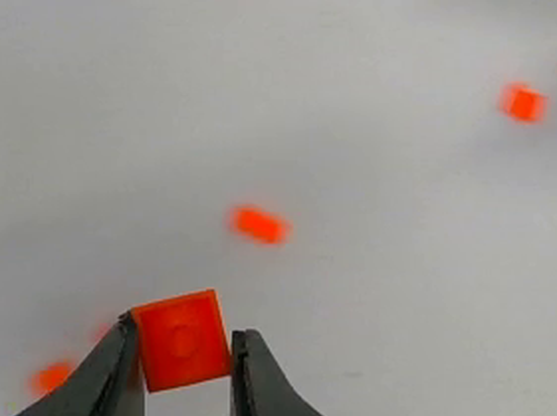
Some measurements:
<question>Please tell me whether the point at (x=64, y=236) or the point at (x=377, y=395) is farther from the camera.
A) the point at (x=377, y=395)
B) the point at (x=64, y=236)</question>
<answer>A</answer>
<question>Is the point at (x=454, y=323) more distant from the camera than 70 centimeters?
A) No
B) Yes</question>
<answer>A</answer>
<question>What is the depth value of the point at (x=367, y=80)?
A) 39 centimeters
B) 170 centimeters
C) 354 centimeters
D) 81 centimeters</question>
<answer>A</answer>
